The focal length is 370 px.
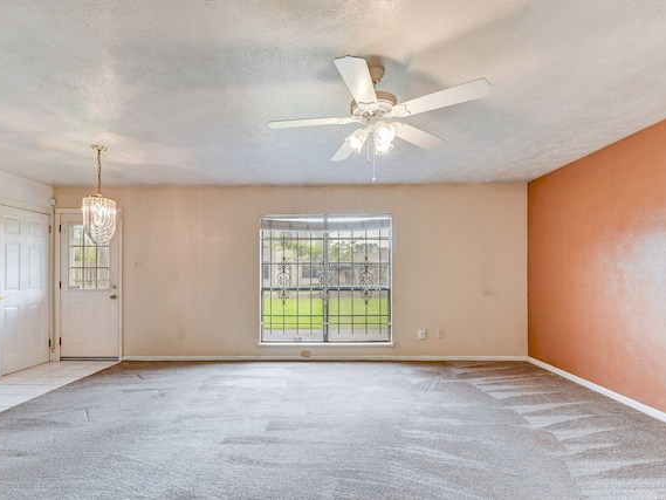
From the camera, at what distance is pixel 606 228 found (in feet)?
11.6

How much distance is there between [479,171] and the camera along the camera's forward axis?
445cm

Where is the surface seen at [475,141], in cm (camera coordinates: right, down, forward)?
(131, -99, 336)

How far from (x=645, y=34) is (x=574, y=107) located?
87 cm

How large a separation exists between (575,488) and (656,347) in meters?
1.65

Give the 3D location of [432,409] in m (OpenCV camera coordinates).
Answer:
(0.89, 1.42, 3.30)

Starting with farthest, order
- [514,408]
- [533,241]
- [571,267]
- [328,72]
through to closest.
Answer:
1. [533,241]
2. [571,267]
3. [514,408]
4. [328,72]

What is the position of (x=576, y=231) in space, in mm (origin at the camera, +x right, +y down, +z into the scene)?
(2662, -204, 3978)

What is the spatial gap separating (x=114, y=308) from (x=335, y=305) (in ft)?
10.0

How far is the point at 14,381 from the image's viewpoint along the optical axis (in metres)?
4.33

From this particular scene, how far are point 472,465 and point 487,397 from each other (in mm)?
1348

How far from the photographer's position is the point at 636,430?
278 cm

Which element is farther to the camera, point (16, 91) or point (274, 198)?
point (274, 198)

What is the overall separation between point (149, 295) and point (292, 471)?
3760 millimetres

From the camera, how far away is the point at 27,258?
16.0 feet

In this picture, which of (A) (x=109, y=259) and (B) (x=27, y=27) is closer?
(B) (x=27, y=27)

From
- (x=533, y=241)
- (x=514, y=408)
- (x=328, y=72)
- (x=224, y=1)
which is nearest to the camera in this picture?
(x=224, y=1)

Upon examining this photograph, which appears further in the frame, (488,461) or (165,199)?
(165,199)

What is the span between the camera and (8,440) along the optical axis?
9.29 feet

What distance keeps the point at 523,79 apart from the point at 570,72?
0.83ft

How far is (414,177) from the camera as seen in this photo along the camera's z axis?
4.73 metres

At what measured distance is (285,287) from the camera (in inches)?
217

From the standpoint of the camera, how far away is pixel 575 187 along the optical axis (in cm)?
400
